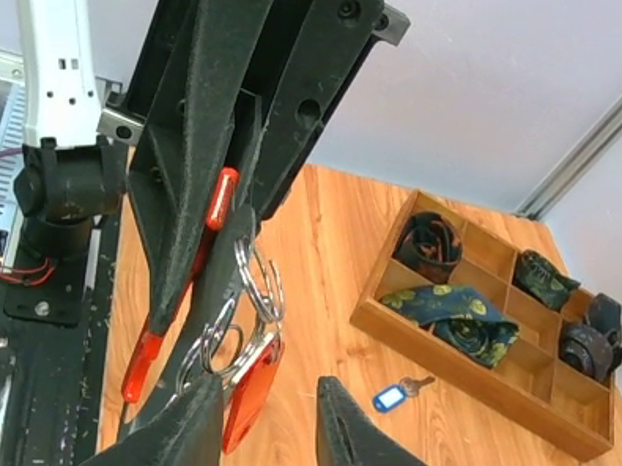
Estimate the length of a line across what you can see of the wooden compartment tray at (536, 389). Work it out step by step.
Actual size ≈ 35.2 cm
Edges: (380, 255), (613, 393)
Size in pixels = sqrt((613 - 380)^2 + (393 - 255)^2) = 271 px
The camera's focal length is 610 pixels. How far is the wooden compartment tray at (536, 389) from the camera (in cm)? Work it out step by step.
Depth = focal length * actual size / size in pixels = 610 * 35.2 / 271 = 79.2 cm
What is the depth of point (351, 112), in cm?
91.0
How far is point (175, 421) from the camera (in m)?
0.11
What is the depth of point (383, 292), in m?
0.78
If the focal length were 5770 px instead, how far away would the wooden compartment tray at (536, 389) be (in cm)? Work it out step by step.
Depth = focal length * actual size / size in pixels = 5770 * 35.2 / 271 = 749.5 cm
